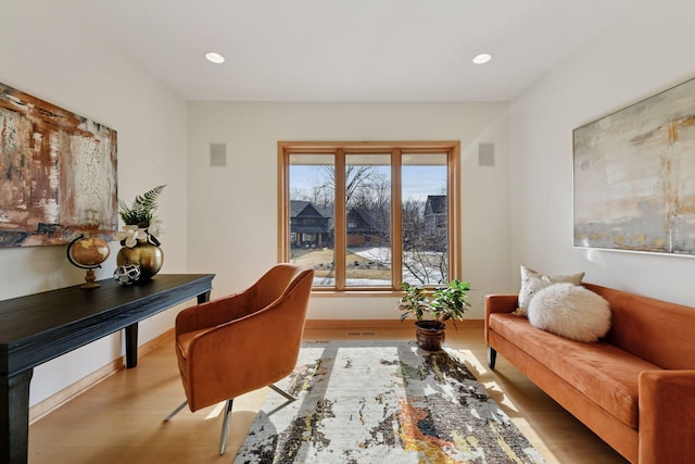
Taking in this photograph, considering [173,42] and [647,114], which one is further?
[173,42]

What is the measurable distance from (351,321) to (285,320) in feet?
5.89

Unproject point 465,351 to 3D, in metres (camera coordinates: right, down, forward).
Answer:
(1.09, 1.11, 2.69)

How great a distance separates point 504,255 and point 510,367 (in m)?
1.38

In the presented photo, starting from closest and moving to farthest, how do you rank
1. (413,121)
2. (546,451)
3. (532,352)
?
(546,451)
(532,352)
(413,121)

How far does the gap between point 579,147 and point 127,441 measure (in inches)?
144

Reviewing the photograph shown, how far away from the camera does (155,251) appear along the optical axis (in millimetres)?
2131

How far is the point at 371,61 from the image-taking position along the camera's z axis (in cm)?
255

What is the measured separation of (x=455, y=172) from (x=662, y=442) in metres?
2.74

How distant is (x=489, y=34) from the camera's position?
2201mm

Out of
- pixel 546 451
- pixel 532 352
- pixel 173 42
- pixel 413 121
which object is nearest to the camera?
pixel 546 451

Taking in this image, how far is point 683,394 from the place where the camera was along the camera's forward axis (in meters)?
1.08

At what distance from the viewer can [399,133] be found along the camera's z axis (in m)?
3.37

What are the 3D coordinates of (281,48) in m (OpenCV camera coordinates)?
(-0.54, -1.50, 2.37)

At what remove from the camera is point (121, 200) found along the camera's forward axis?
2.39m

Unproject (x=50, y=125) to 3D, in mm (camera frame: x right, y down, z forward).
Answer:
(-1824, -654, 1781)

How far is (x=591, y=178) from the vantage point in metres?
2.24

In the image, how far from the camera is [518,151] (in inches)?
126

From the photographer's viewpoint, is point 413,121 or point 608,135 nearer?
point 608,135

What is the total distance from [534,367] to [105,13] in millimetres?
3657

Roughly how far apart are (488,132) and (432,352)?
8.24ft

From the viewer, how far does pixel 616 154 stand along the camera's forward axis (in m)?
2.03

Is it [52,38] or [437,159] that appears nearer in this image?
[52,38]
